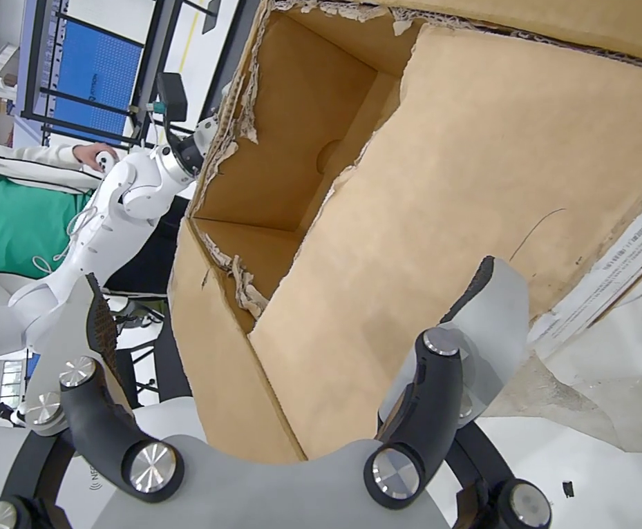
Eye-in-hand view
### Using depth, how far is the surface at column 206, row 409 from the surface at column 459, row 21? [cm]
32.5

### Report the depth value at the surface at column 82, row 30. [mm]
2383

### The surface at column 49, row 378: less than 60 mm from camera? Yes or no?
no

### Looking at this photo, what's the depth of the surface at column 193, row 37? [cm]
232.3

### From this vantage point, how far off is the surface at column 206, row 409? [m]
0.289

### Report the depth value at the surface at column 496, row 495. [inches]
3.1

